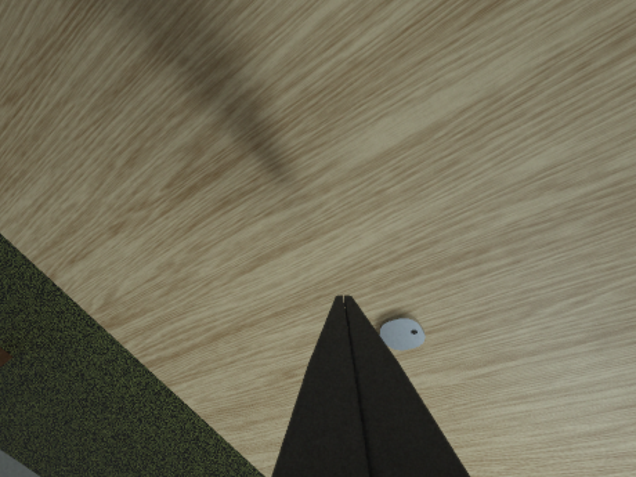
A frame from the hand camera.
How far away does the key @ x=401, y=332 sit from the point where this was shot? Roughly 200 millimeters.
how far away is the spot at pixel x=72, y=239 from the key @ x=401, y=332 They're about 230 millimeters apart.
The spot at pixel x=177, y=76 and the spot at pixel x=289, y=304: which one is nearer to the camera? The spot at pixel x=177, y=76.
What's the distance to the spot at pixel x=108, y=147 from the camera position? Roughly 181 millimeters from the viewpoint.
From where the camera stands, is the spot at pixel x=291, y=57 or the spot at pixel x=72, y=239 closer? The spot at pixel x=291, y=57, by the look of it.
What distance separates the spot at pixel x=563, y=62 from the camera? Somewhere near 126 millimeters.
Quick sanity check: the spot at pixel x=285, y=245 more than 300 millimeters out from the camera? Write 1 for yes and 0 for no. 0
